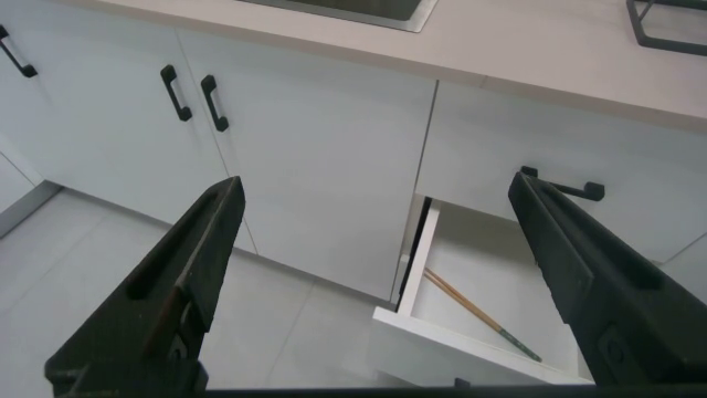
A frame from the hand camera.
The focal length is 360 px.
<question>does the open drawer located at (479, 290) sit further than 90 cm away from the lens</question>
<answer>no</answer>
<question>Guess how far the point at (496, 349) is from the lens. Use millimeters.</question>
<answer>457 mm</answer>
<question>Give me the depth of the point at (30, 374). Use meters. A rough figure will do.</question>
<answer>0.91 m</answer>
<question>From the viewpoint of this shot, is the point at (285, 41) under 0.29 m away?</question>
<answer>no</answer>
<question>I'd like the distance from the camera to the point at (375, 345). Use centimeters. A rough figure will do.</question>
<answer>55 cm</answer>
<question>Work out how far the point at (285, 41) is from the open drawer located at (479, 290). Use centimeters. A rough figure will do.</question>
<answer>55 cm</answer>
